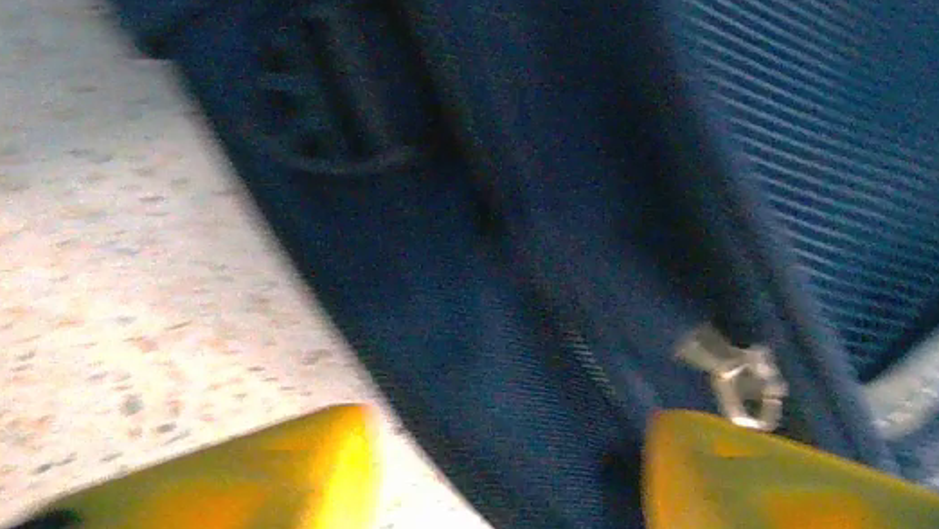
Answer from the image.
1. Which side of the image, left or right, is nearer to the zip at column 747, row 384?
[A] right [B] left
A
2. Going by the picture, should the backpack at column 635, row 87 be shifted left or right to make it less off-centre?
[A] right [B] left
B
